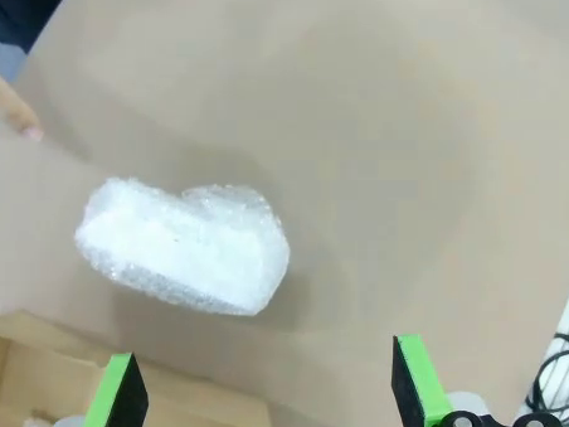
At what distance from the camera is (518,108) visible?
0.42 meters

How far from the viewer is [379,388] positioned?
1.277 ft

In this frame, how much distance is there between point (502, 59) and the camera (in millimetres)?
421

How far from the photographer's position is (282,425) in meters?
0.38

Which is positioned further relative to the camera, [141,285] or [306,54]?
[306,54]

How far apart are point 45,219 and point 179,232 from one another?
15.4 cm

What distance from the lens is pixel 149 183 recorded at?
1.242 feet

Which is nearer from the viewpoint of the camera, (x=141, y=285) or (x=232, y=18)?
(x=141, y=285)

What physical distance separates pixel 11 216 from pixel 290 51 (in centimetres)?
29.4

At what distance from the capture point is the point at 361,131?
15.75 inches

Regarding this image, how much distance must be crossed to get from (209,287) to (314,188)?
138 millimetres

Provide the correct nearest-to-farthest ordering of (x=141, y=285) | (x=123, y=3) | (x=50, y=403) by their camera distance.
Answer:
(x=141, y=285), (x=50, y=403), (x=123, y=3)

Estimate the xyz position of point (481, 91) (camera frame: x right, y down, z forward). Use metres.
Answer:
(0.196, -0.121, 0.416)

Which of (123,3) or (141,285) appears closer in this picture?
(141,285)

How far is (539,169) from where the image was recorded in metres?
0.42

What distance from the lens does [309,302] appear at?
387 mm

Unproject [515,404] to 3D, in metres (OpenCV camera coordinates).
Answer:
(0.241, 0.195, 0.403)

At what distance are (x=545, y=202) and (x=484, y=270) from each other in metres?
0.10

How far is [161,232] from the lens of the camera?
301mm

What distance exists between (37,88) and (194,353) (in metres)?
0.28

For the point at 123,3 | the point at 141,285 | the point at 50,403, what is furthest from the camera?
the point at 123,3

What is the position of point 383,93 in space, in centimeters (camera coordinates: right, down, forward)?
(9.1, -11.0, 40.4)

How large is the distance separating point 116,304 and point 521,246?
38.5 centimetres
